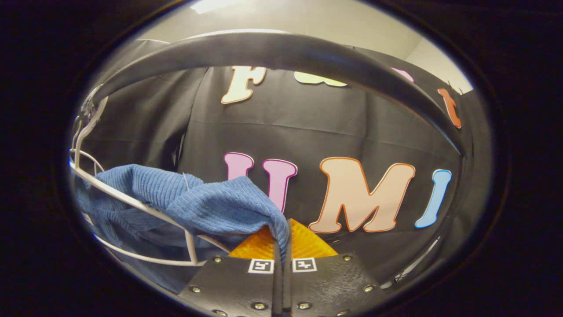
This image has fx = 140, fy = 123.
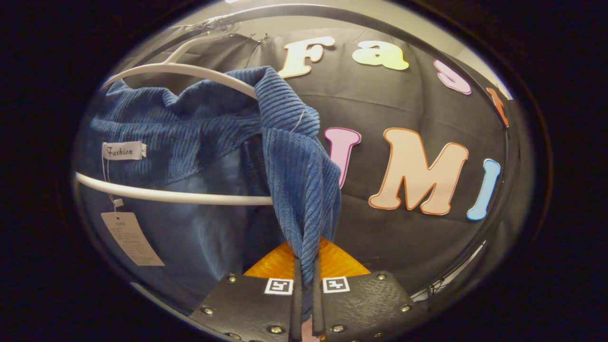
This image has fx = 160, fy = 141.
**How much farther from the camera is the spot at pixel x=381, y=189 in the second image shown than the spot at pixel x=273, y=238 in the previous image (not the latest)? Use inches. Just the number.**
13.7

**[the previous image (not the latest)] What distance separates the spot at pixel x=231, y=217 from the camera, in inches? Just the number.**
4.2

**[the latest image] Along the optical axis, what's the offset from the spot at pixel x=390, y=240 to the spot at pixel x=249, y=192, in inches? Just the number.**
-13.0

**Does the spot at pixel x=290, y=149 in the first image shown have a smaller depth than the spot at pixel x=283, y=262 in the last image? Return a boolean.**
False

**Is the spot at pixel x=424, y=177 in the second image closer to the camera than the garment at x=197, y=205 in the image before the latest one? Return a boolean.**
False

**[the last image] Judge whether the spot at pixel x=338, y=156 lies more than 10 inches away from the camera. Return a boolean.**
True

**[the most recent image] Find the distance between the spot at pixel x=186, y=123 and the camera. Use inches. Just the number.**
3.2

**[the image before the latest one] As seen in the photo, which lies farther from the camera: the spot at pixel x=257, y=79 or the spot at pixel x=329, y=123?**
spot at pixel x=257, y=79

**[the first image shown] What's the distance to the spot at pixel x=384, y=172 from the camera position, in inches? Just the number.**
14.3

